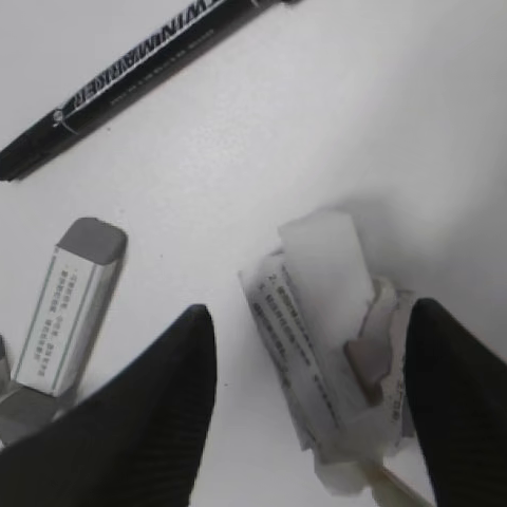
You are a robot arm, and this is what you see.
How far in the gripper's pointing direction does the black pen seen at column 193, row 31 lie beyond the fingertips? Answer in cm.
4.9cm from the fingertips.
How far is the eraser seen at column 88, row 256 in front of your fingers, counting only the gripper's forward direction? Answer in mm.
36mm or so.
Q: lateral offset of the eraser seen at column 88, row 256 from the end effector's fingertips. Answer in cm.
That's 6.3cm to the left.
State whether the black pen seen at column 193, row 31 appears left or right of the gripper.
Going by the photo, left.
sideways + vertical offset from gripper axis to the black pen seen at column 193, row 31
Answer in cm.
It's 3.0cm to the left and 6.5cm up in the gripper's frame.
